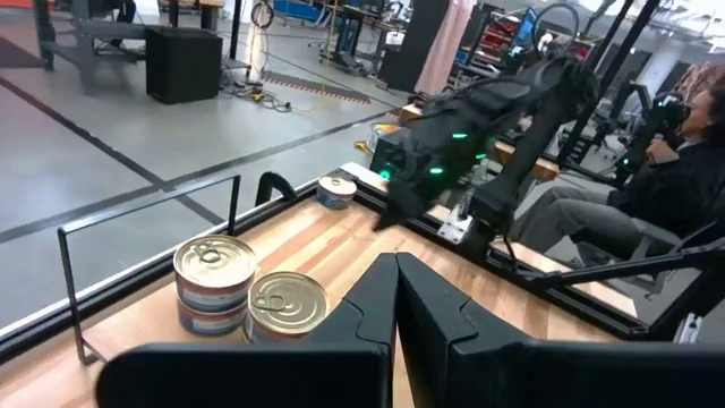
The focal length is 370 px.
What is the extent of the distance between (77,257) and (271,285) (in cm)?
174.6

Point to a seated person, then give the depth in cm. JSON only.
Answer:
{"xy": [670, 170], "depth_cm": 152.3}

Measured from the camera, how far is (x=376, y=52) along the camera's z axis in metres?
5.678

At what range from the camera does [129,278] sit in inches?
19.63

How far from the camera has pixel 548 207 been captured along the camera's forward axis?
1772mm

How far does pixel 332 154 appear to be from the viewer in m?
3.425

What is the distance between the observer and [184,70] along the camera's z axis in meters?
3.358

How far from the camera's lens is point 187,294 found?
392 mm

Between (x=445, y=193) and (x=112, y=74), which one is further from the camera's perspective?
(x=112, y=74)

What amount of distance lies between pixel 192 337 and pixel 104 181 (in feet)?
7.320

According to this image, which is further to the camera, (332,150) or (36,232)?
(332,150)

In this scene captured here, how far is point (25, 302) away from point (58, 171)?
1048mm

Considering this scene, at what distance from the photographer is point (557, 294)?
0.751 metres

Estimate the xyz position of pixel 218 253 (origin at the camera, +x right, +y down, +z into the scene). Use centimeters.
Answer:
(-17.0, 5.4, 42.5)

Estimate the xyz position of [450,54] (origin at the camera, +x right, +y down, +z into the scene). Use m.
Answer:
(0.986, -1.753, 4.213)

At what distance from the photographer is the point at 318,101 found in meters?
4.735

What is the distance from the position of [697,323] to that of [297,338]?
27.68 inches

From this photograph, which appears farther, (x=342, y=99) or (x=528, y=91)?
(x=342, y=99)
